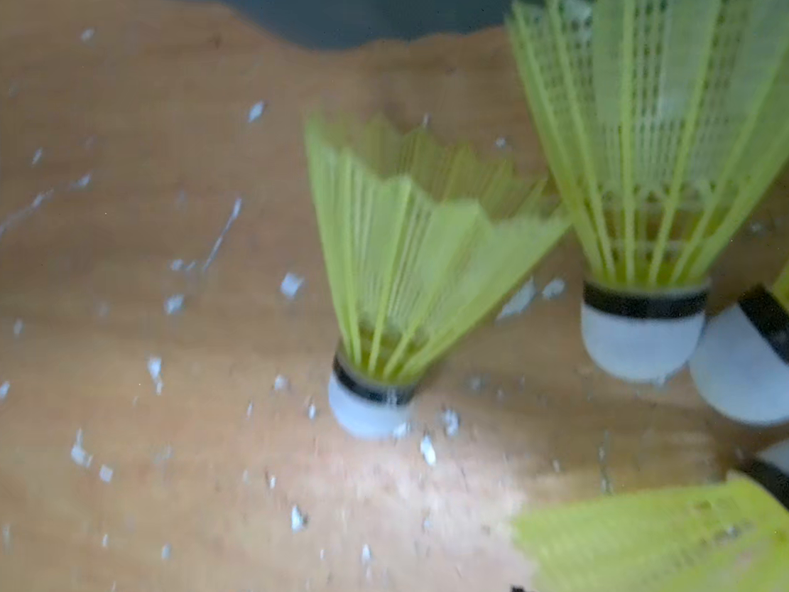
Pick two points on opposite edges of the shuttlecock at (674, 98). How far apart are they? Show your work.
True span: about 6.2 cm
Edges: (514, 4), (785, 163)
Apparent span = sqrt((785 - 514)^2 + (163 - 4)^2) = 314 px
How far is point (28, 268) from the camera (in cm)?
19.4
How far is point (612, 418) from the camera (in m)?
0.132
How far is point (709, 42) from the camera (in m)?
0.081
